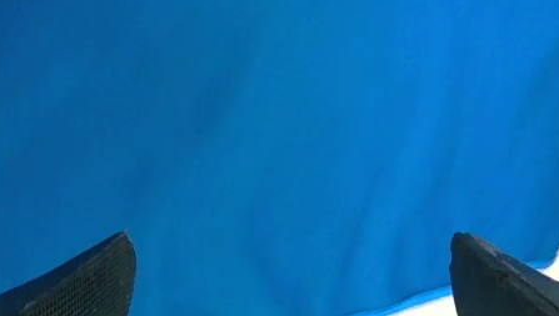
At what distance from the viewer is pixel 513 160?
396mm

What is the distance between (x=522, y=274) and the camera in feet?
0.355

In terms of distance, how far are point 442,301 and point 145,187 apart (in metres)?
0.266

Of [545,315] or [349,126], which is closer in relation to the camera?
[545,315]

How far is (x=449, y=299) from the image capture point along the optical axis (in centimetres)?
40.5

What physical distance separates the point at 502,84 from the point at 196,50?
22.6cm

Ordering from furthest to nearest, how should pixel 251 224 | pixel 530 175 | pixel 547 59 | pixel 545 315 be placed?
pixel 530 175 → pixel 547 59 → pixel 251 224 → pixel 545 315

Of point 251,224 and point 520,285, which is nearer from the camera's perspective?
point 520,285

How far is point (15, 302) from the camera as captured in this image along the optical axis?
0.095m

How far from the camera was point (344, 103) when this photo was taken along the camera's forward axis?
27.9cm

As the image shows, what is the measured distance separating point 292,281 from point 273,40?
0.132 meters

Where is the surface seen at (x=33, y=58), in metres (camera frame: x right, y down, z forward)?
(-0.084, -0.034, 0.187)

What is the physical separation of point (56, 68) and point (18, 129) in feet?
0.083

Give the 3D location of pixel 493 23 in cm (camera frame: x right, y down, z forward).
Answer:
(13.2, -8.3, 33.2)

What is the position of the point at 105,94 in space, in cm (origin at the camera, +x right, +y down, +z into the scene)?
(-6.5, -2.4, 20.6)

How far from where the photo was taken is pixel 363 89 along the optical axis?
11.18 inches

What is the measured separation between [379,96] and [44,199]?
17.5 centimetres

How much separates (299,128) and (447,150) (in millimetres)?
125

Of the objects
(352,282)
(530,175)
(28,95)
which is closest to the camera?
(28,95)

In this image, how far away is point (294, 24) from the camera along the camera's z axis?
0.808 feet

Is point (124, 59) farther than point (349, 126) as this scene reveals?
No

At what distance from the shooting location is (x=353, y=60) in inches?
10.75

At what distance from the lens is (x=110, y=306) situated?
0.127 meters
